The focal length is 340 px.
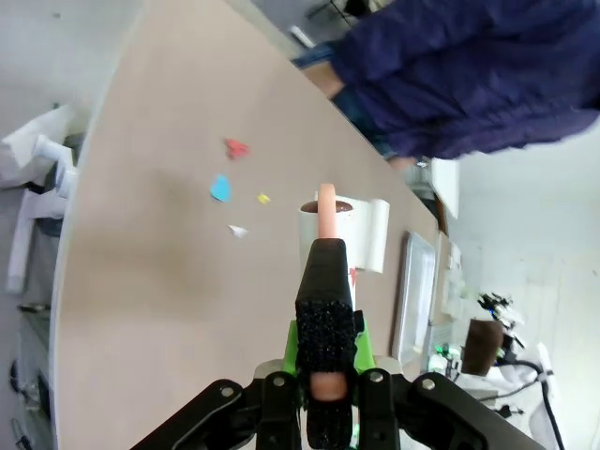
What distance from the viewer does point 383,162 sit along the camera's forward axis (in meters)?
0.754

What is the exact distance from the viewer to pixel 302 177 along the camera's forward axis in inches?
19.11

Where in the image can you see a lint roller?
(342, 230)

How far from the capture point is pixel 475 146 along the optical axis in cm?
70.4

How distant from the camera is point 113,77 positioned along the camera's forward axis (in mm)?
245

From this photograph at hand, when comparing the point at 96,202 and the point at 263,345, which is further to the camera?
the point at 263,345

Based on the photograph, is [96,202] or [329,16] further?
[329,16]

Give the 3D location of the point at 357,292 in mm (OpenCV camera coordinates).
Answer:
(111, 122, 648)

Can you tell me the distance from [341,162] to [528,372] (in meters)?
1.009

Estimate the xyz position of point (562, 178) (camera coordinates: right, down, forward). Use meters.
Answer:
(2.858, -0.558, 2.905)

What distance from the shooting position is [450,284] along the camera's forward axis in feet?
7.426

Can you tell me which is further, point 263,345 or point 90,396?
point 263,345

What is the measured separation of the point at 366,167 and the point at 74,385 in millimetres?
611

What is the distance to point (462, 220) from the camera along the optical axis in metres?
3.763

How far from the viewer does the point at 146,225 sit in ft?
0.936

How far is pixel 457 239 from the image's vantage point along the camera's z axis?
3752 mm

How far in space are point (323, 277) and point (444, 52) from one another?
0.606m

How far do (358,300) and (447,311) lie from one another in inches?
75.04
